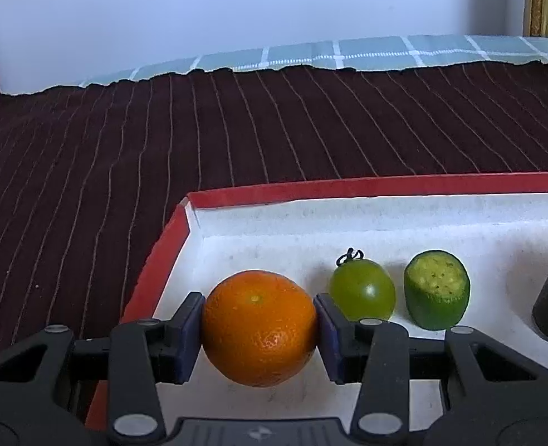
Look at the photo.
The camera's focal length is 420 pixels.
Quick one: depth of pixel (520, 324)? 6.9 in
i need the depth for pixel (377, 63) 16.8 in
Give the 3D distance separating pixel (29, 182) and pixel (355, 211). 11.6 in
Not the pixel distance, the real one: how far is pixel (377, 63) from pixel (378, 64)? 0.2 in
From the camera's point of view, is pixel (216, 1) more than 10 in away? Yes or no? yes
